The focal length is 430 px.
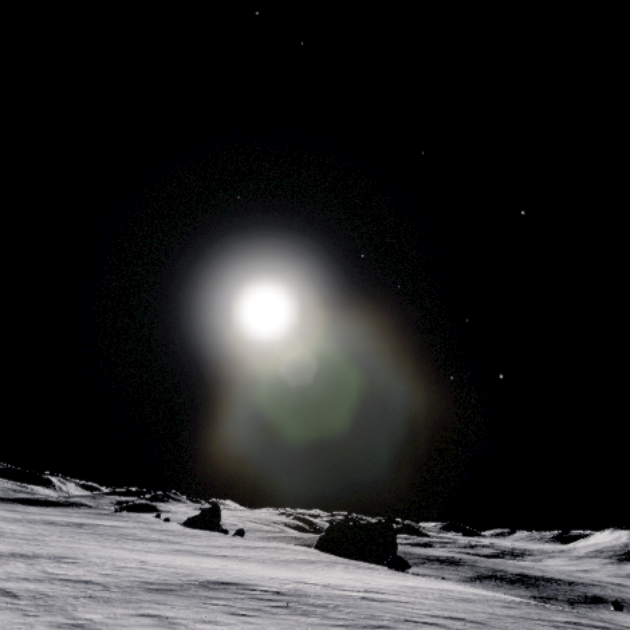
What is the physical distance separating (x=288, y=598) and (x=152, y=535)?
159 feet

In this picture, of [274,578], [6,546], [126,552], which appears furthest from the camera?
[126,552]

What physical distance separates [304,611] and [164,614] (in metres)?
4.01

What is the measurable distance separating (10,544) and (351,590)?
24158 mm

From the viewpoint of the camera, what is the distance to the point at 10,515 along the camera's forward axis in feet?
195

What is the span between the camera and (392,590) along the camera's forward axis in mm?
18785

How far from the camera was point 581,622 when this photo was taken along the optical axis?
16513mm

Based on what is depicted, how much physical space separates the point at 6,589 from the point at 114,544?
29135 millimetres

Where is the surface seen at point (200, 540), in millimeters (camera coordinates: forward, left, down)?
(50494, 14663, 29476)

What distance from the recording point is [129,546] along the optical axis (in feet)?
115

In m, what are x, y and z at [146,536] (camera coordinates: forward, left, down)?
(49.12, 20.99, 28.35)

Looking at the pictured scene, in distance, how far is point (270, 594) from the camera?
13570 millimetres

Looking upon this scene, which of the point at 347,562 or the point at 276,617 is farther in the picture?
the point at 347,562

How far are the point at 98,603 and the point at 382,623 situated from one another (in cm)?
721

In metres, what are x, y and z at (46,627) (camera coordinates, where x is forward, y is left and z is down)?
(7.04, 4.99, 5.91)

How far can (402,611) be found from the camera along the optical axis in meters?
12.7

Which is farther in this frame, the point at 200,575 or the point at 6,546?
the point at 6,546

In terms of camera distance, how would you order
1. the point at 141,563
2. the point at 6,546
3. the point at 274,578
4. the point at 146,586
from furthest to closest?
the point at 6,546
the point at 141,563
the point at 274,578
the point at 146,586

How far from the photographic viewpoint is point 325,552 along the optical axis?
5654 cm

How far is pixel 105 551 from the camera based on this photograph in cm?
2775

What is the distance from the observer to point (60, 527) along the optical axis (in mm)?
49151

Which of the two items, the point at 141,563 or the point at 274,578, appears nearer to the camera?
the point at 274,578

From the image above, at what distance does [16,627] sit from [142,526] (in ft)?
240
